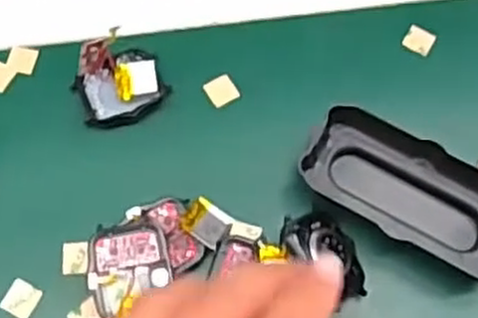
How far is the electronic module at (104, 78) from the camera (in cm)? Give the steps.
Endpoints: (97, 38), (132, 124)
Actual span ≈ 4.9 cm
Apparent span = √((132 − 97)² + (124 − 38)²) = 93 px
Focal length ≈ 740 px
Distance = focal length × actual span ÷ apparent span = 740 × 4.9 ÷ 93 = 39.0 cm
